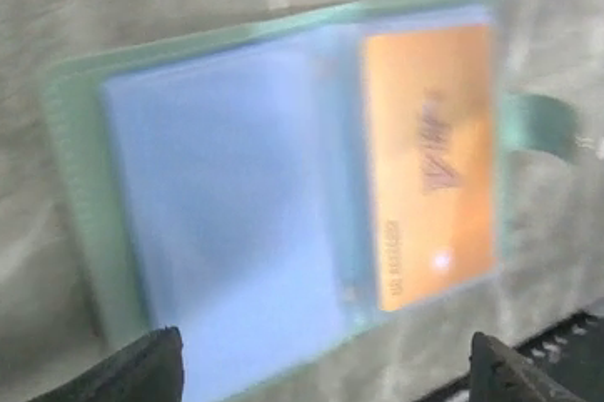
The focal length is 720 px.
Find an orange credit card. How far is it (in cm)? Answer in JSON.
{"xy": [431, 135], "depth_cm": 22.8}
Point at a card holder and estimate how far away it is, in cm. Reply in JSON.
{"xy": [211, 124], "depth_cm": 18.5}
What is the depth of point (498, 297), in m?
0.294
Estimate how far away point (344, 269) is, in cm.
22.4
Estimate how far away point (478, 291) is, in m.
0.284
